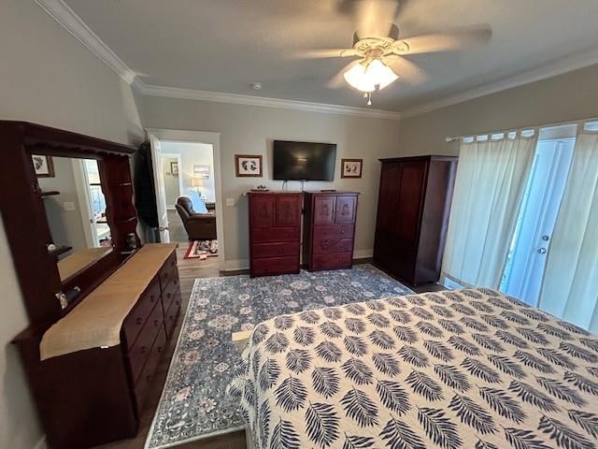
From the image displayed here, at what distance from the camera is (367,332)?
54.8 inches

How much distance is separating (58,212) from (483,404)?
2.36m

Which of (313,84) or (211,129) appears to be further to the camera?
(211,129)

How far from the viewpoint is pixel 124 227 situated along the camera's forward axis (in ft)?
7.20

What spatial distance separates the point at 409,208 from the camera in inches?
133

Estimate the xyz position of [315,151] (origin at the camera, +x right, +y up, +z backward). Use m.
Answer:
(0.26, 1.15, -3.75)

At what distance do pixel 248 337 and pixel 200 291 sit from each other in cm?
181

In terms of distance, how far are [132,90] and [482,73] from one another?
3791 millimetres

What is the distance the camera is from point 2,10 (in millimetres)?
1163

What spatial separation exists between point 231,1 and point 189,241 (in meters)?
4.62

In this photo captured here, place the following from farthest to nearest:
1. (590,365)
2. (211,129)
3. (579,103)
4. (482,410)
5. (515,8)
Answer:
(211,129)
(579,103)
(515,8)
(590,365)
(482,410)

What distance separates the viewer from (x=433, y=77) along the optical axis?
2.51m

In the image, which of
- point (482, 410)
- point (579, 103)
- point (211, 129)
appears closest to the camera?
point (482, 410)

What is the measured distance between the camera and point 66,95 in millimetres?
1623

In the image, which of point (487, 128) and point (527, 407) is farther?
point (487, 128)

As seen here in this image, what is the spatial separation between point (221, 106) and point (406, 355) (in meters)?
3.55

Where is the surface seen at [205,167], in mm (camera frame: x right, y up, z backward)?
(-3469, 2088, -8805)

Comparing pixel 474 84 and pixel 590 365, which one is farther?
pixel 474 84

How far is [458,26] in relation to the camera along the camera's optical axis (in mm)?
1619

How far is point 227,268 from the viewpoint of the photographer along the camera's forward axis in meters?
3.84

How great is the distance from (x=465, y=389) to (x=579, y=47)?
2684mm

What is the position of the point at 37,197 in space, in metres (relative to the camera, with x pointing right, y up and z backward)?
(-1.28, 0.13, -1.16)

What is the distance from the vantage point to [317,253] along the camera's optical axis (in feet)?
12.4
